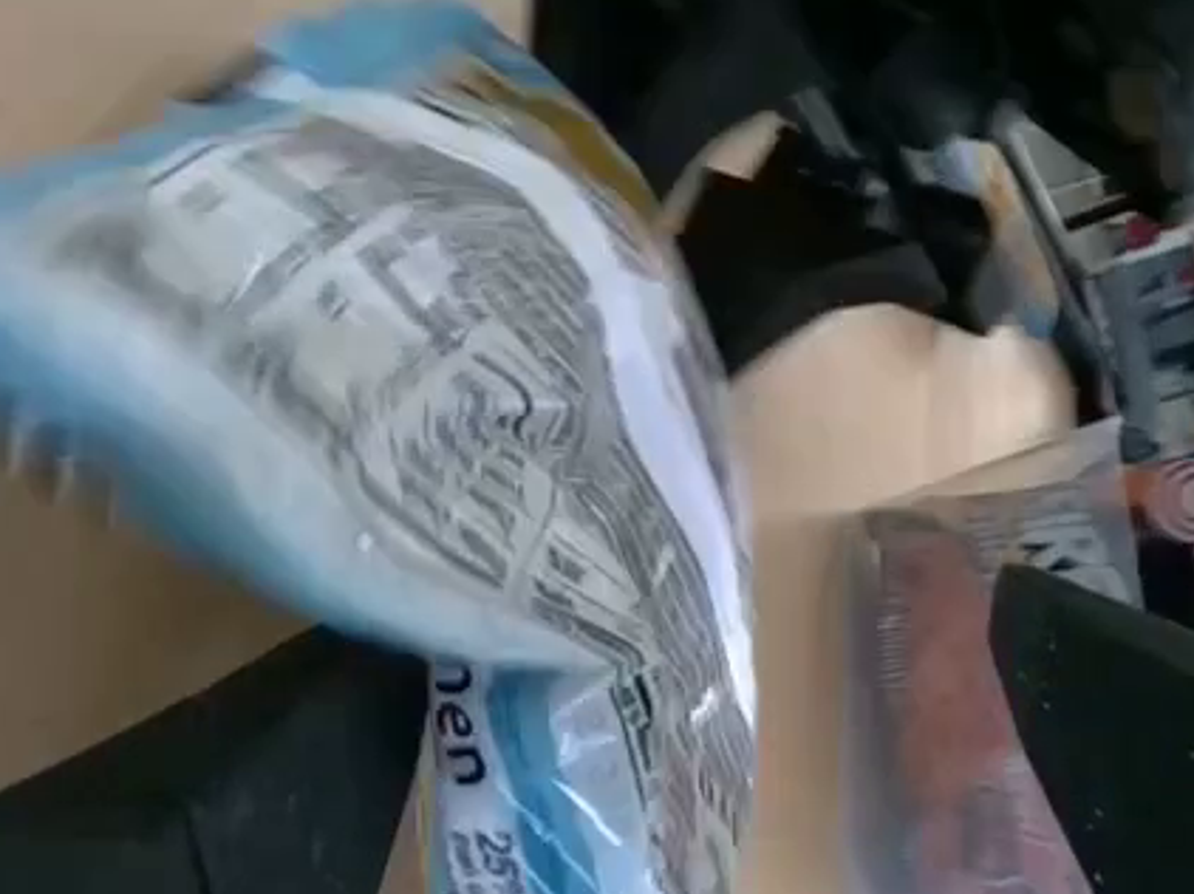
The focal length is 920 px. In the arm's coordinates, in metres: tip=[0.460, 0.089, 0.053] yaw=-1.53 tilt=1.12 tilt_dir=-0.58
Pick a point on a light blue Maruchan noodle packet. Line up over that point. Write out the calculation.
Light blue Maruchan noodle packet: pixel (318, 312)
Where the gripper would land: (383, 702)
Offset right in the image ≈ -0.052 m
Offset up in the image ≈ 0.020 m
Image right, in the arm's axes = (cos(yaw), sin(yaw)) = (cos(-1.53), sin(-1.53)) = (0.041, -0.999)
Image up, in the arm's axes = (-sin(yaw), cos(yaw)) = (0.999, 0.041)
Move = offset right × image right + offset up × image up = -0.052 × (0.041, -0.999) + 0.020 × (0.999, 0.041) = (0.018, 0.053) m
Goal = tip + move = (0.460, 0.089) + (0.018, 0.053) = (0.478, 0.142) m
Distance to move = √(0.018² + 0.053²) = 0.056 m
Lined up before moving (within 0.02 m)? 0.056 ≥ 0.02, so no
